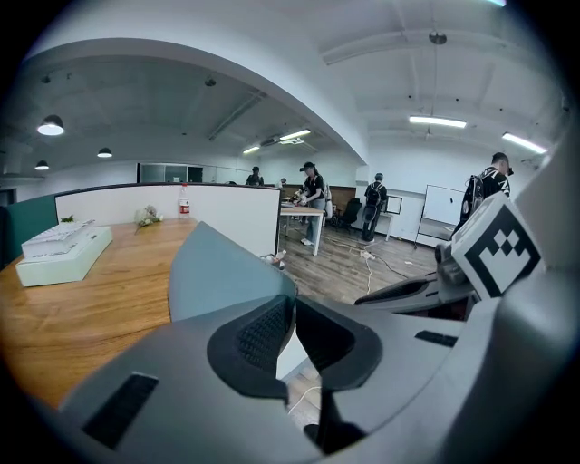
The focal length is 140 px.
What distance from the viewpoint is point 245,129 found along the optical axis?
13.964 feet

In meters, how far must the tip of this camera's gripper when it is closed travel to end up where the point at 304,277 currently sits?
1.55

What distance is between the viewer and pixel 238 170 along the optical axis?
5794mm

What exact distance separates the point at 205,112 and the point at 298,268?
16.295ft

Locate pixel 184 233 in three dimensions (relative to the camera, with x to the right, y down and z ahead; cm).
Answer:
(-44.9, 1.7, 51.2)

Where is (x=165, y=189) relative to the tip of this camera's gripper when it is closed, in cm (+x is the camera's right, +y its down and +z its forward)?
(-75.8, -29.7, 54.5)

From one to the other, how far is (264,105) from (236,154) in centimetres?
321.5

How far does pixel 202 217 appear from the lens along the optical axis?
2.887 ft

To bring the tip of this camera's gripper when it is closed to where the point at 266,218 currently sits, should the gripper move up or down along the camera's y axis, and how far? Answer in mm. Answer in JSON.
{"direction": "up", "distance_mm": 158}

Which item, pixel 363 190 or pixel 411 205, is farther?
pixel 363 190

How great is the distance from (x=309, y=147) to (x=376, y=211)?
3193 mm

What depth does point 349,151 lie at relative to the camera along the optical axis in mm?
2827

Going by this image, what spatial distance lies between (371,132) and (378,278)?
4.31m

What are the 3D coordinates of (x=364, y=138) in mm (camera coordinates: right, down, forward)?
(2152, -2565, 3123)

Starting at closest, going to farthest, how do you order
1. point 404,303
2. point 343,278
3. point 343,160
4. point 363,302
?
1. point 404,303
2. point 363,302
3. point 343,278
4. point 343,160

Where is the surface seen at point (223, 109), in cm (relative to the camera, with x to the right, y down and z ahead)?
(-185.2, -346.1, 295.1)

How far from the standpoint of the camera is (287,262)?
1903 millimetres

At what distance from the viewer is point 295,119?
3.54 m

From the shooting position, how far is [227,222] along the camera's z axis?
1.03 m

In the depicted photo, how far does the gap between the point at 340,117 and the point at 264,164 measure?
448.2 centimetres

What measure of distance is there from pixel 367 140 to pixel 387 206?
2047 mm

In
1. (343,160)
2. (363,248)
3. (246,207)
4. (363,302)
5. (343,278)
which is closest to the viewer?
(363,302)

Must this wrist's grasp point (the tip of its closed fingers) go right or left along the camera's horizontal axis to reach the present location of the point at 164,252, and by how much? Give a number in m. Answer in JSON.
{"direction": "left", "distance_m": 0.386}

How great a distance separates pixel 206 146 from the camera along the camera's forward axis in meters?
4.76

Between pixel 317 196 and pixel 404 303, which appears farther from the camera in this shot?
pixel 317 196

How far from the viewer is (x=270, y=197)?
128.2 cm

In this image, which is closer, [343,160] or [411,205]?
[411,205]
